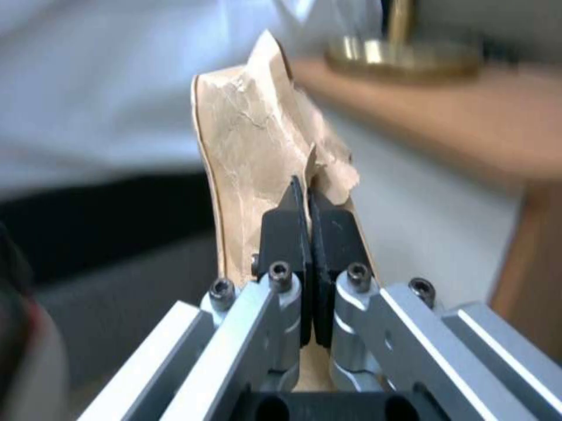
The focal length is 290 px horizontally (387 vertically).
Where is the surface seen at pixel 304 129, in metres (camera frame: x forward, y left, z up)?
(0.139, -0.011, 0.030)

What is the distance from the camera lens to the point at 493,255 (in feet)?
0.62

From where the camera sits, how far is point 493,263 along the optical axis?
188mm

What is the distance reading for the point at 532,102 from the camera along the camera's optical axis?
276 millimetres

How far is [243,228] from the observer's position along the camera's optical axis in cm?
14.5

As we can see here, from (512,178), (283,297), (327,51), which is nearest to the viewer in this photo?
(283,297)

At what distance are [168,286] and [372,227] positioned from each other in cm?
40.0

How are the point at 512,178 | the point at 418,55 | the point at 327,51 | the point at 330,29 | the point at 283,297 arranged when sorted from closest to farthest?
1. the point at 283,297
2. the point at 512,178
3. the point at 418,55
4. the point at 327,51
5. the point at 330,29

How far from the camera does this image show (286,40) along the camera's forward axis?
0.46 m

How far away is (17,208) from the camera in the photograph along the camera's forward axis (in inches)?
15.21

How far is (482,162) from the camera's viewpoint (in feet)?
0.60

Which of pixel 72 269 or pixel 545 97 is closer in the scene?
pixel 545 97

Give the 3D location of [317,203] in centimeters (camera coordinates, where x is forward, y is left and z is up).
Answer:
(11.9, -1.5, 0.2)

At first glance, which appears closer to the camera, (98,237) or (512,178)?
(512,178)

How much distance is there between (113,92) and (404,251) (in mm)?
397

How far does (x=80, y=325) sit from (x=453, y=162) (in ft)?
1.85

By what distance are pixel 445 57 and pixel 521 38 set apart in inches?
8.26

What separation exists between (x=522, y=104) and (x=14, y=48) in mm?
546

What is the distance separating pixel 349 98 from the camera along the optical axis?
29.2 centimetres

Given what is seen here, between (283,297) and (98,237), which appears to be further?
(98,237)

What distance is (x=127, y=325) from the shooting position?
1.703ft

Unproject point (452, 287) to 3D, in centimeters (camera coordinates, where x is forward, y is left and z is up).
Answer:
(22.2, -13.4, -4.6)

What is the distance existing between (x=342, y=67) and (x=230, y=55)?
17.3 cm
